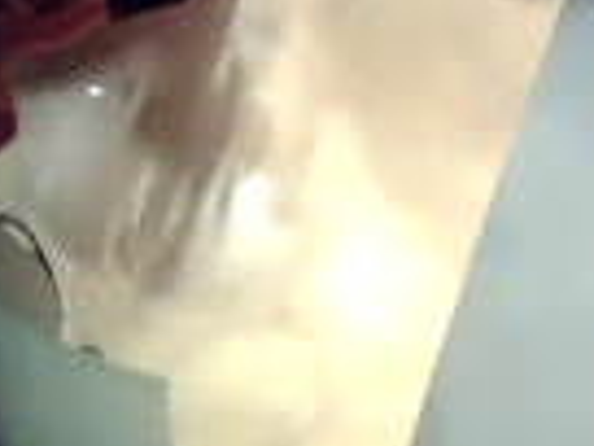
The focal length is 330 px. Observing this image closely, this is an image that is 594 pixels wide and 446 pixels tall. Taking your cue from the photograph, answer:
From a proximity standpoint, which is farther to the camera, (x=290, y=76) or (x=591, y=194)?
(x=591, y=194)

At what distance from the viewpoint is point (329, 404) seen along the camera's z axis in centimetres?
25.1

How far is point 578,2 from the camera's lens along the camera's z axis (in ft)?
1.731

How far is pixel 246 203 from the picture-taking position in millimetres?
209

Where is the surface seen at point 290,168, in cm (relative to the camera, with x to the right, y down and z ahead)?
(-0.4, -3.1, 20.7)

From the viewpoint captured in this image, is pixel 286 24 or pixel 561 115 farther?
pixel 561 115

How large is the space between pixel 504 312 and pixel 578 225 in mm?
281

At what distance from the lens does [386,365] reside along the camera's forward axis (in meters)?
0.251

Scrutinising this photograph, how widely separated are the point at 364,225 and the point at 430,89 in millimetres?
102

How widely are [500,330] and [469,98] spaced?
0.660m

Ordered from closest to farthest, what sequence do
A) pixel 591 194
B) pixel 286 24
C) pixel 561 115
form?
pixel 286 24 < pixel 591 194 < pixel 561 115

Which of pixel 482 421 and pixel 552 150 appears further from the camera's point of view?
pixel 482 421

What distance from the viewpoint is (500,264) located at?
68.7 centimetres

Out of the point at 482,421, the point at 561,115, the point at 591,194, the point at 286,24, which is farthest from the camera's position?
the point at 482,421

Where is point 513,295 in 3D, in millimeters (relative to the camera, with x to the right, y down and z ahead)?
(455, 183, 633)

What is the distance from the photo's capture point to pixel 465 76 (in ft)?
0.664

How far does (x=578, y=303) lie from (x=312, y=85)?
24.44 inches

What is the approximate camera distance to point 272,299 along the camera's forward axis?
8.85 inches

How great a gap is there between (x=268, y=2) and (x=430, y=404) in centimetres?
102.0

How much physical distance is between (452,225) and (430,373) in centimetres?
13.1

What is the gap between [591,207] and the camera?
1.493 ft

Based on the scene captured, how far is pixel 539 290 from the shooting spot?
56.2cm

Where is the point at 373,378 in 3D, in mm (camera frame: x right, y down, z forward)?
(47, 119, 252)
